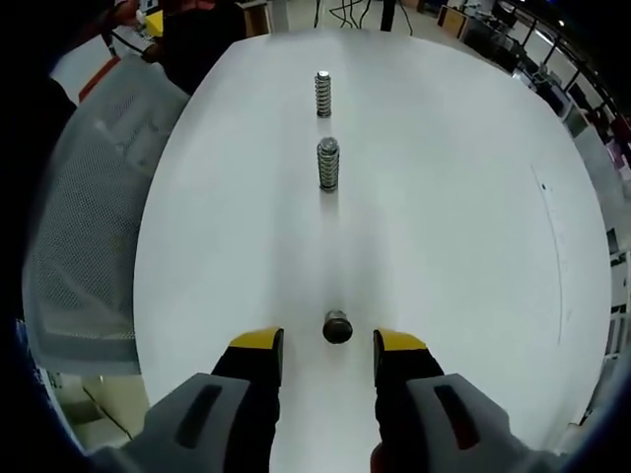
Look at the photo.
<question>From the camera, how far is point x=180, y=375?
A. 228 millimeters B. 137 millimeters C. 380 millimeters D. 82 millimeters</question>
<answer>B</answer>
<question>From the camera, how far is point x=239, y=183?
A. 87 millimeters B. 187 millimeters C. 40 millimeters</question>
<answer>B</answer>
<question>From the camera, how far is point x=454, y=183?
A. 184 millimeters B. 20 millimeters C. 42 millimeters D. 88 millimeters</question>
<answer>A</answer>
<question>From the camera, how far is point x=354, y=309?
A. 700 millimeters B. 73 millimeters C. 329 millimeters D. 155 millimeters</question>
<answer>D</answer>
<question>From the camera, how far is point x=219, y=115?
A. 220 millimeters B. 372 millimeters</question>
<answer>A</answer>
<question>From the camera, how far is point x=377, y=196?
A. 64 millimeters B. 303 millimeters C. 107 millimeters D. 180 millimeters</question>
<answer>D</answer>
